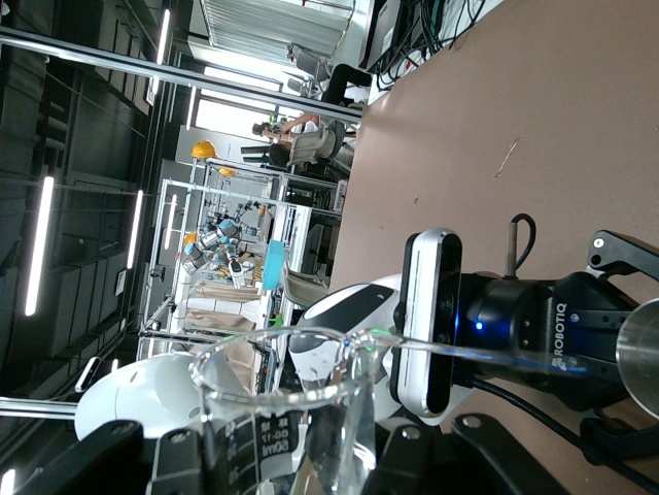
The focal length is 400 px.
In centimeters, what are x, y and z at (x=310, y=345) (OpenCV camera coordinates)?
(-0.8, 3.5, 14.4)

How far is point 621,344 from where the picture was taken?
176 millimetres

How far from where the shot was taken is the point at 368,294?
0.358 metres

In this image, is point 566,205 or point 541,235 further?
point 541,235

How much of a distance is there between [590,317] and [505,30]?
21.04 inches

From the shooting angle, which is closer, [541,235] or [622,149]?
[622,149]

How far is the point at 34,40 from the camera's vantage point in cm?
128.1

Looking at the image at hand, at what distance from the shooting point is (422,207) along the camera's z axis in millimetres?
783

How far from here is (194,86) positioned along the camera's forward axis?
1.282 m

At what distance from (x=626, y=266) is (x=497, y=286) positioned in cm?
7.1

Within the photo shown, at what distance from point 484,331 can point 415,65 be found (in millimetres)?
867

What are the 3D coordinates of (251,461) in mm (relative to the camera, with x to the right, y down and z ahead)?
(-19, 51, 95)

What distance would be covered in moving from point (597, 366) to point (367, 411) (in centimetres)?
17.0

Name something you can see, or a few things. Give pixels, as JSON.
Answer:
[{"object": "glass cup", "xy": [283, 411]}]

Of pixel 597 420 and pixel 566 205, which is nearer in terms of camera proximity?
pixel 597 420

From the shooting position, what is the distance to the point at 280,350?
0.490 feet

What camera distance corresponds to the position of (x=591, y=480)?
34.4 cm

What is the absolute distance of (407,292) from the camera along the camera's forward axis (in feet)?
0.811
